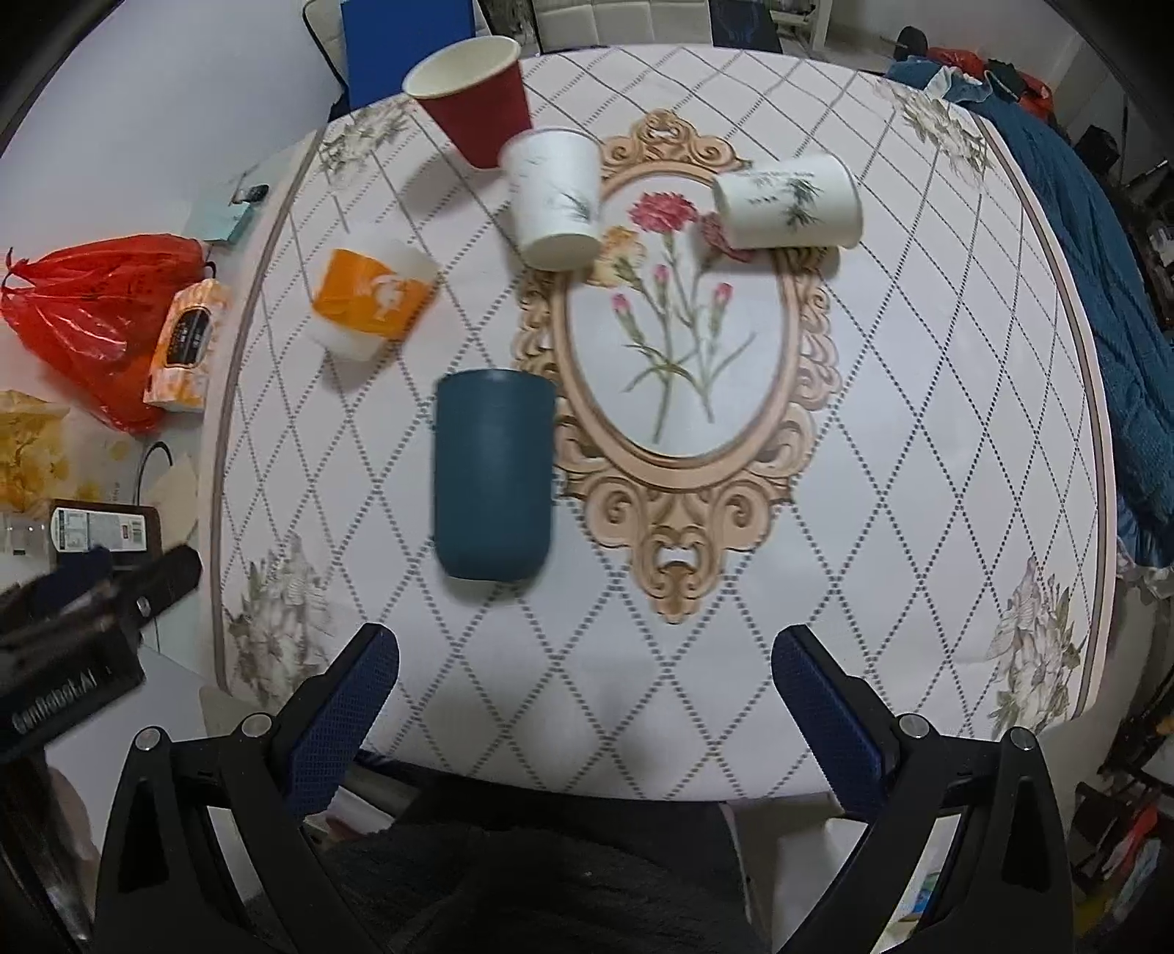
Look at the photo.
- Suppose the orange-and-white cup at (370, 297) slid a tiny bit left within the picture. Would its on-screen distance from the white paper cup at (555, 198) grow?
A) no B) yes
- B
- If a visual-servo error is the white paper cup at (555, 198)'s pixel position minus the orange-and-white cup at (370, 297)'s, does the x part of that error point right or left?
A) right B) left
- A
